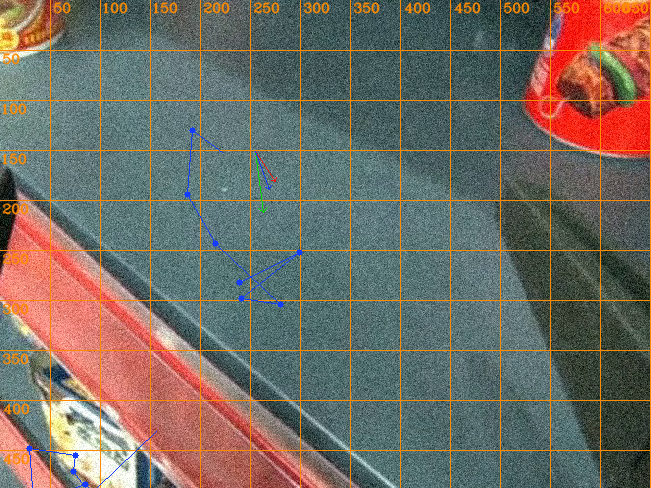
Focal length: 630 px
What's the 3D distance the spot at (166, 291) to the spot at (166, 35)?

0.158 metres.

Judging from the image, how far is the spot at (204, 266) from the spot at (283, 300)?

0.027 metres.

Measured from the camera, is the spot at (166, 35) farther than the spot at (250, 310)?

Yes.

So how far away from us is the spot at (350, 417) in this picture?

0.166 metres.

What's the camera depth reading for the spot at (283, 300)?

0.190 metres.

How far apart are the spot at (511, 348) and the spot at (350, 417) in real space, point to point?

0.054 metres.

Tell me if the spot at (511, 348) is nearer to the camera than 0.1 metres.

No.

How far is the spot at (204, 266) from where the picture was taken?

0.195 metres.

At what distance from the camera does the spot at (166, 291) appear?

0.186 metres.

